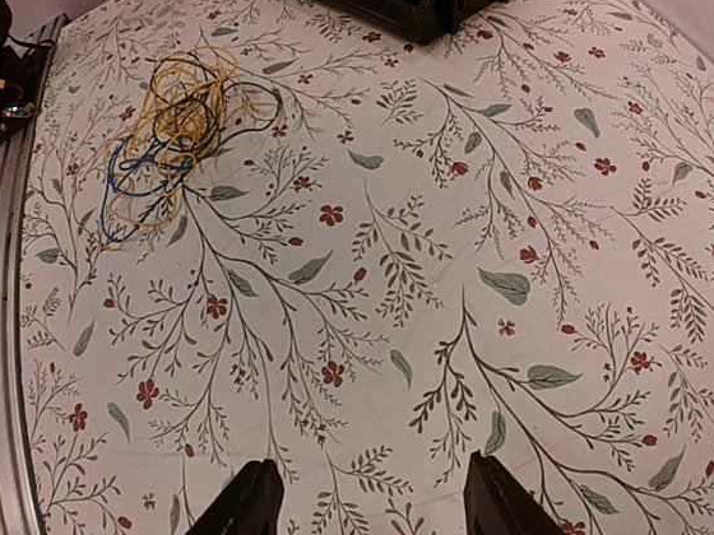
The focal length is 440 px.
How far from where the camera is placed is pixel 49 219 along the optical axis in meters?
0.33

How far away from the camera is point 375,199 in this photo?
28.7cm

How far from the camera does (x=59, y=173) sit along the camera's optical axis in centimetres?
35.2

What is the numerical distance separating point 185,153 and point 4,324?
8.71 inches

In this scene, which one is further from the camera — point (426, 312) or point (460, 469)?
point (426, 312)

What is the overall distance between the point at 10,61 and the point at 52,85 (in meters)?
0.07

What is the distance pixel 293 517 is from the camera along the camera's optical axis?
209 millimetres

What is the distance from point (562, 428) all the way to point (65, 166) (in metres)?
0.47

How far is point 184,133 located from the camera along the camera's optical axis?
0.34m

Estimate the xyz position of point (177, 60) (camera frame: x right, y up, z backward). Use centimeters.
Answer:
(-18.8, 21.5, -39.2)

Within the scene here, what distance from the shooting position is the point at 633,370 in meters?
0.21

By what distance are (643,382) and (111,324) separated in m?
0.35

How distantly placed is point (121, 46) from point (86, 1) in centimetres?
28.3

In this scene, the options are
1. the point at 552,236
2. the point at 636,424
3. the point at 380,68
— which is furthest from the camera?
the point at 380,68

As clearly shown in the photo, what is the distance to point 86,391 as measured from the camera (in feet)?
0.83

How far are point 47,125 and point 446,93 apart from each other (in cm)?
43.6

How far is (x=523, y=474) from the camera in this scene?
20.3 centimetres

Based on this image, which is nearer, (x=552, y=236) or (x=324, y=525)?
(x=324, y=525)

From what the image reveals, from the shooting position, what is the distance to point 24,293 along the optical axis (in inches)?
11.73

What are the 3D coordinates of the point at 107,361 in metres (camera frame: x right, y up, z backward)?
(-0.172, -0.065, -0.262)

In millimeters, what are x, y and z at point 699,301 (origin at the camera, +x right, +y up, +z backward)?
(224, -24, -223)

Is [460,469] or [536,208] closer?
[460,469]

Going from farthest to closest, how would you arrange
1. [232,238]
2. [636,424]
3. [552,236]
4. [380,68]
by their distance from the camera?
[380,68]
[232,238]
[552,236]
[636,424]
